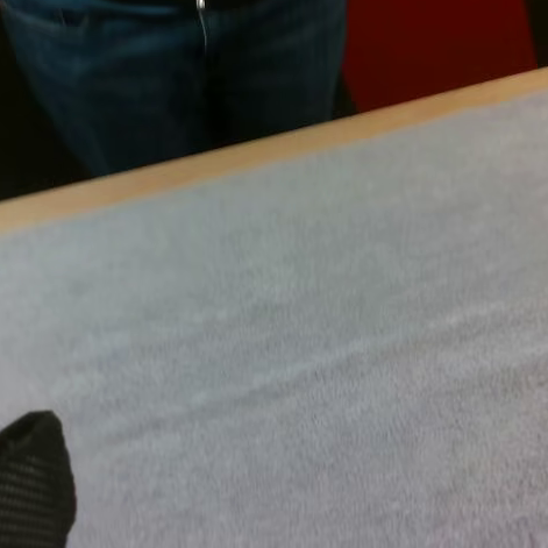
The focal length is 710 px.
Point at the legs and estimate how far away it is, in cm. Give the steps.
Location: (173, 71)
Edge pixels: (29, 82), (337, 82)
Size in pixels = 337 - 29 = 308 px
True size ≈ 32.3 cm
Depth = focal length · true size / size in pixels = 710 · 32.3 / 308 = 74.5 cm
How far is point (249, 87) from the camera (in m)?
0.728
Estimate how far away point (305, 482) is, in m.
0.478
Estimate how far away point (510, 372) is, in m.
0.539
